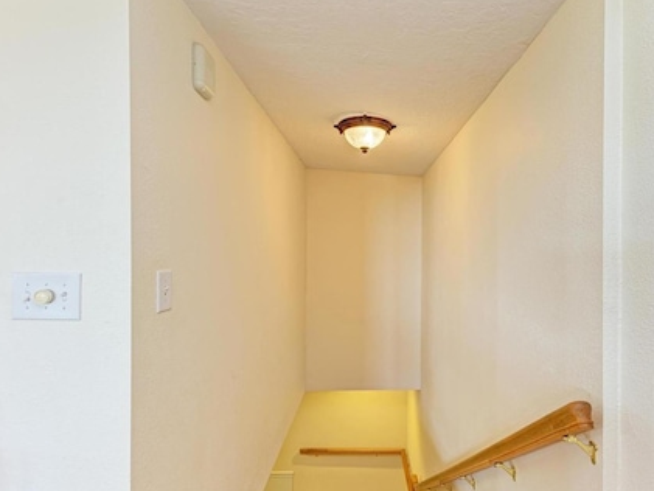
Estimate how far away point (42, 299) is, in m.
0.910
